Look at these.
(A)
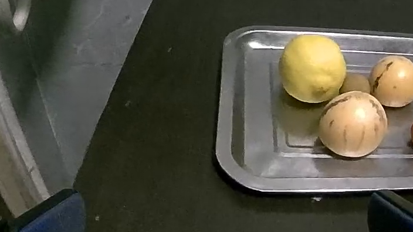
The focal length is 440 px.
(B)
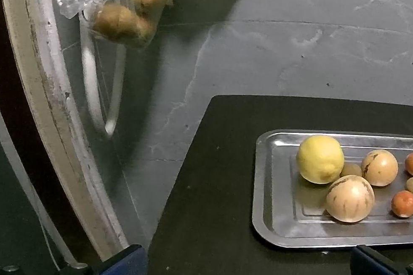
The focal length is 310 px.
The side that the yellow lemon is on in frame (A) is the right.
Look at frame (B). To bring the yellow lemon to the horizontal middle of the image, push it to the left.
